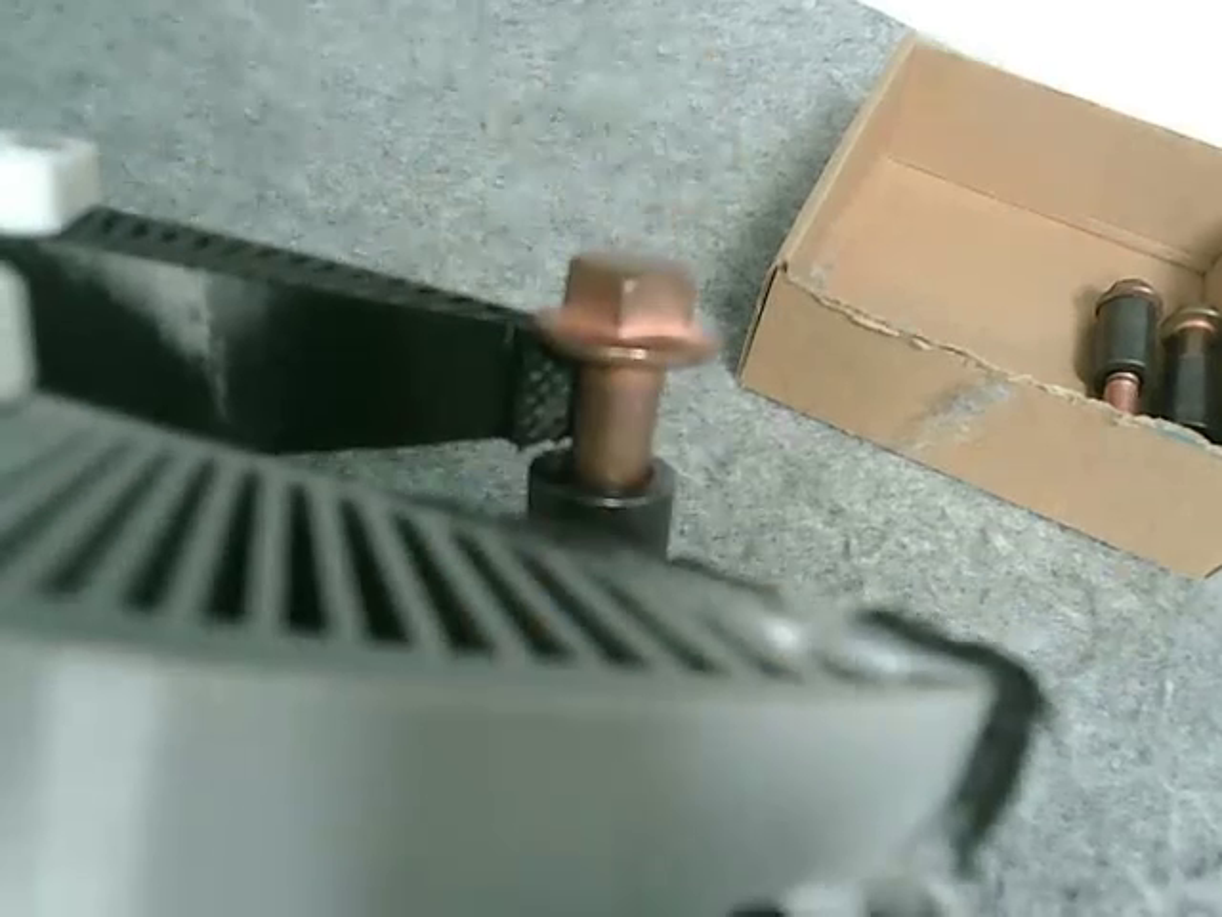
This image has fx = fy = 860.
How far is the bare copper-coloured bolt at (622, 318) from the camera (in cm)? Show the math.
Real size ≈ 2.0 cm
Edge pixels: (606, 252), (652, 438)
Size in pixels = √((652 − 606)² + (438 − 252)²) = 192 px
Distance from the camera = focal length × real size ÷ size in pixels = 860 × 2.0 ÷ 192 = 9.0 cm
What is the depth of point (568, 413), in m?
0.107
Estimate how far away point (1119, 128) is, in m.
0.311
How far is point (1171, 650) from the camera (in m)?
0.238
